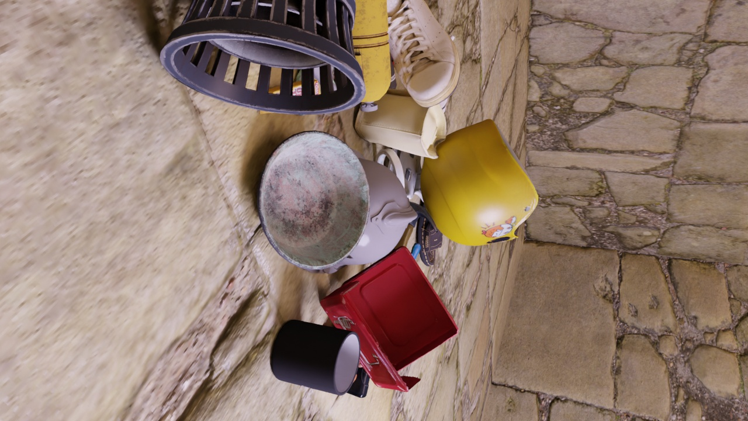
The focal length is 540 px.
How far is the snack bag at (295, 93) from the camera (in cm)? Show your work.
Endpoints: (259, 111), (320, 87)
Real size: about 7.4 cm
Apparent size = sqrt((320 - 259)^2 + (111 - 87)^2) = 66 px
Distance = focal length * real size / apparent size = 540 * 7.4 / 66 = 60.5 cm
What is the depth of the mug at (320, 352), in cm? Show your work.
Endpoints: (272, 345), (358, 366)
Real size: about 11.5 cm
Apparent size = sqrt((358 - 272)^2 + (366 - 345)^2) = 89 px
Distance = focal length * real size / apparent size = 540 * 11.5 / 89 = 69.8 cm
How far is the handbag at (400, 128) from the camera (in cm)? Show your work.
Endpoints: (358, 111), (445, 137)
Real size: about 14.3 cm
Apparent size = sqrt((445 - 358)^2 + (137 - 111)^2) = 91 px
Distance = focal length * real size / apparent size = 540 * 14.3 / 91 = 84.9 cm
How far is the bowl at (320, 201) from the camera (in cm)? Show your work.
Endpoints: (311, 131), (311, 271)
Real size: about 16.2 cm
Apparent size = 271 - 131 = 140 px
Distance = focal length * real size / apparent size = 540 * 16.2 / 140 = 62.5 cm
